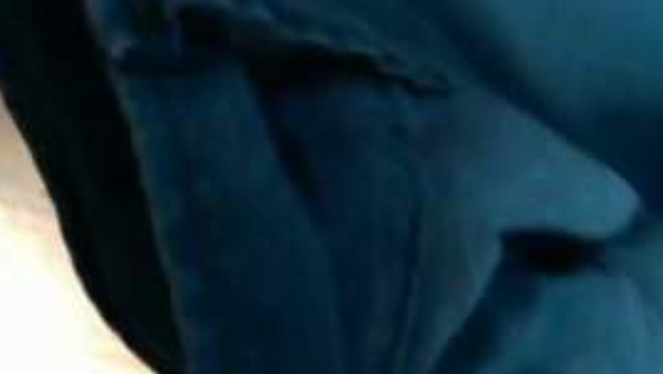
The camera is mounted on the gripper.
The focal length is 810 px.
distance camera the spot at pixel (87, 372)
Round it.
It's roughly 0.22 m from the lens.
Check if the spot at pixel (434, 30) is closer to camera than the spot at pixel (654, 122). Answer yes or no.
Yes
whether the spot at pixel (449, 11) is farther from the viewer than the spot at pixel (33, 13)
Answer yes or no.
Yes
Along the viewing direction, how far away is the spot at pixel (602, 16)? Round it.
Close to 0.26 m.
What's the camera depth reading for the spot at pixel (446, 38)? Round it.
I'd estimate 0.23 m.
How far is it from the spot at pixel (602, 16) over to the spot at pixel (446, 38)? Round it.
About 0.06 m apart.
